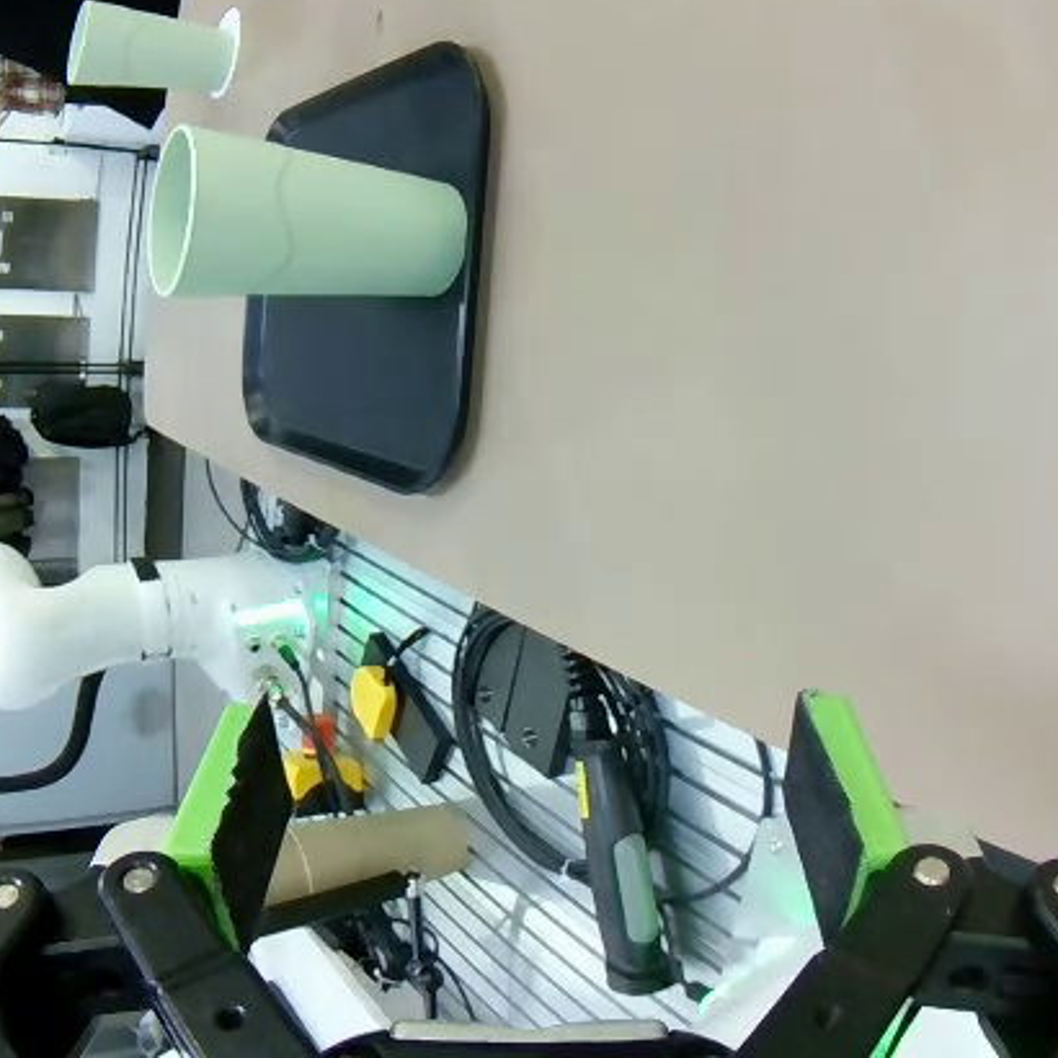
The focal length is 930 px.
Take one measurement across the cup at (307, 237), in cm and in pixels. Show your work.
True span ≈ 7.2 cm
Edges: (307, 153), (307, 292)
Apparent span = 292 − 153 = 139 px
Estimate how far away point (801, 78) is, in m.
0.323
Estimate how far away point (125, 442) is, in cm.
409.8
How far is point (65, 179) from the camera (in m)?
3.769
